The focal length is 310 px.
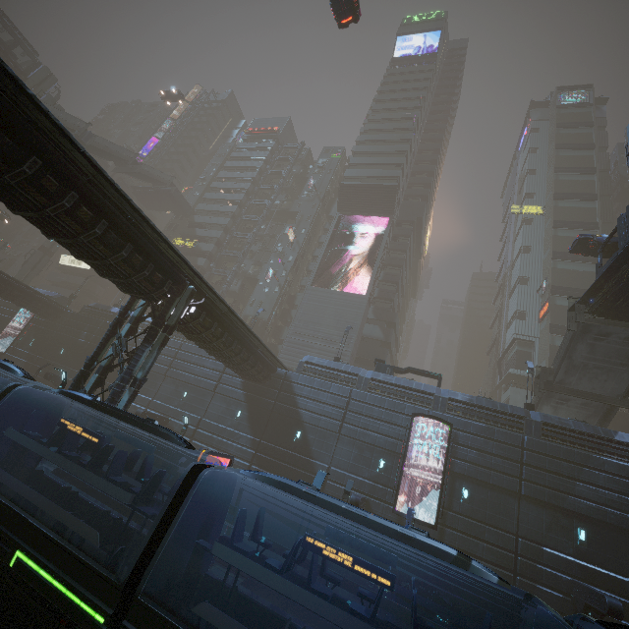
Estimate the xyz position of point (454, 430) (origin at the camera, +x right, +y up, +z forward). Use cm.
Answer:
(989, -822, 2220)

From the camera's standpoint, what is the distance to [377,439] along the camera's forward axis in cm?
2312

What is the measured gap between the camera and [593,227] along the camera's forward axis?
45344 millimetres

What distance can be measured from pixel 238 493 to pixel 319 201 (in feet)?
154

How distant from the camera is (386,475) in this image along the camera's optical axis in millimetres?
22078

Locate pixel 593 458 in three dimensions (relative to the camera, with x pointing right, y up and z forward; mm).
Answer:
(17359, -8970, 19594)

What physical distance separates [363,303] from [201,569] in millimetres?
35750

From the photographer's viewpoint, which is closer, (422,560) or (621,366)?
(422,560)

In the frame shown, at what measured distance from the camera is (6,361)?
43.0 feet

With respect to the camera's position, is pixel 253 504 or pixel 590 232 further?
pixel 590 232

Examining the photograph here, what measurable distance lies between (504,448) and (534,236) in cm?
4258

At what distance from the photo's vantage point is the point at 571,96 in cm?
5919

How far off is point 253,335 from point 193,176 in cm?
7134

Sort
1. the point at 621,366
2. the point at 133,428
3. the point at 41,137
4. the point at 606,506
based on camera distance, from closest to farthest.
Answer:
1. the point at 41,137
2. the point at 606,506
3. the point at 621,366
4. the point at 133,428

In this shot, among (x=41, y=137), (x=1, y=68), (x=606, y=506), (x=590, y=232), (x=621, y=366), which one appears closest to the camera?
(x=1, y=68)

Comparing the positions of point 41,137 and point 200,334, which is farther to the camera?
point 200,334

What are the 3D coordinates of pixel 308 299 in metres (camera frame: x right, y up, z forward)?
(-0.90, 2.16, 44.53)

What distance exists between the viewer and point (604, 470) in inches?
755

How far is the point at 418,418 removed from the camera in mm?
23234

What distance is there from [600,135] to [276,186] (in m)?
59.3

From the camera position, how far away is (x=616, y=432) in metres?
20.7

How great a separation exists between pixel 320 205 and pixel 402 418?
1675 inches

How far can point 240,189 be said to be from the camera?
194 feet
